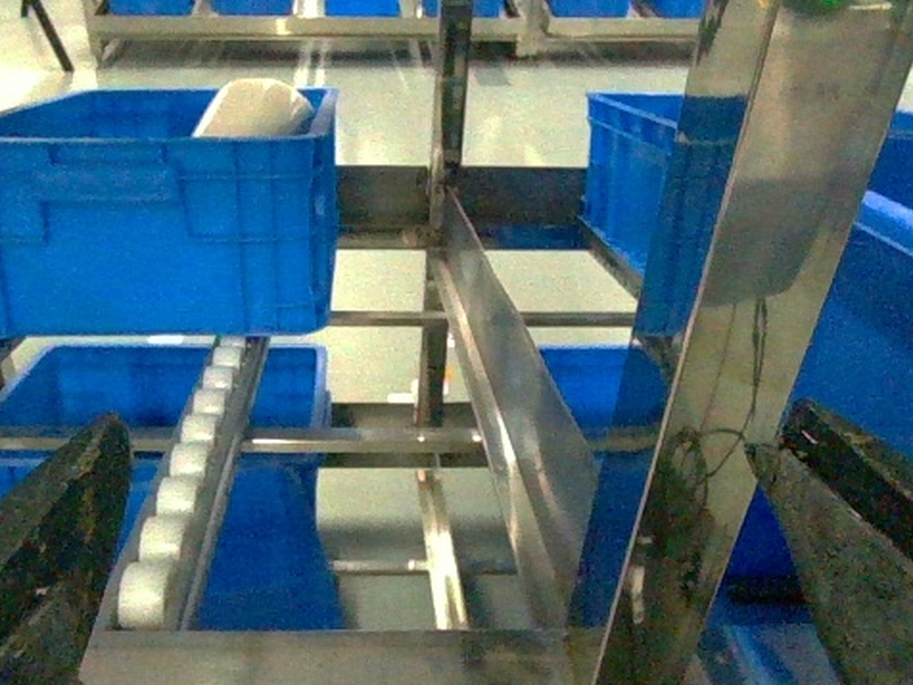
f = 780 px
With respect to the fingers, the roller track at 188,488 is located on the left.
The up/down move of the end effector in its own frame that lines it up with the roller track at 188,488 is 0.27 metres down.
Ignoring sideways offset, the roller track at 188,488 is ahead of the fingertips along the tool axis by 0.24 metres.
